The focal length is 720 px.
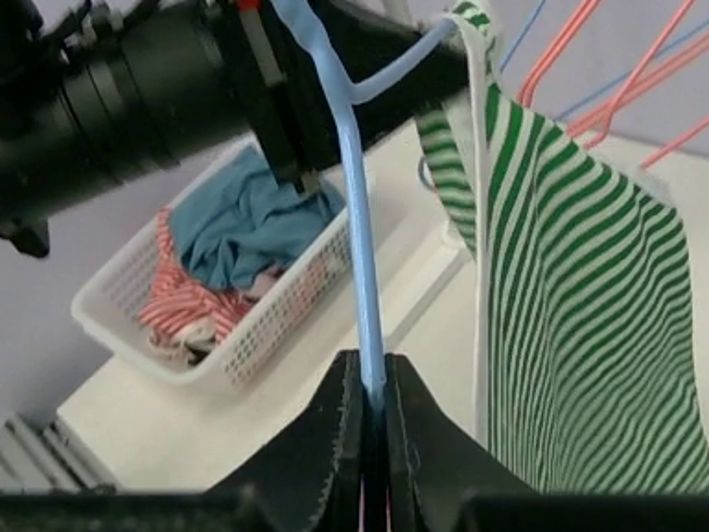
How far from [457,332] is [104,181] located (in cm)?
57.2

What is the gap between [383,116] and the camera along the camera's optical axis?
0.977ft

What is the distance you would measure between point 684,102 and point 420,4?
0.383 metres

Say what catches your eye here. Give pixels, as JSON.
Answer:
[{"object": "blue hanger", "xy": [361, 240]}]

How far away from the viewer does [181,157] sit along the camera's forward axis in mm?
269

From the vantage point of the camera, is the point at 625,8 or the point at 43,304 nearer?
the point at 625,8

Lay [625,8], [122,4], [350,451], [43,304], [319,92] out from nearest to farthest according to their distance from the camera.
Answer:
[350,451] → [319,92] → [625,8] → [122,4] → [43,304]

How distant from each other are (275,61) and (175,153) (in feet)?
0.168

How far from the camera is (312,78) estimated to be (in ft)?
0.845

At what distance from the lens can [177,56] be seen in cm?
24.8

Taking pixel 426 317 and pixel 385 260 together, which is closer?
pixel 426 317

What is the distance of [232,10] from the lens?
234 millimetres

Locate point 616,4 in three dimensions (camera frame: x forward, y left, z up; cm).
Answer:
(77.2, -28.5, 28.5)

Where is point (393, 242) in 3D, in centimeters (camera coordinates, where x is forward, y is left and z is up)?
(91.9, -5.0, 3.1)

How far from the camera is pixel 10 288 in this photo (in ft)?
2.899

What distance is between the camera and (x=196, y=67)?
24.9cm

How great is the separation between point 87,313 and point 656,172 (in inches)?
27.39

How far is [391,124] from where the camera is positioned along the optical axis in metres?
0.301
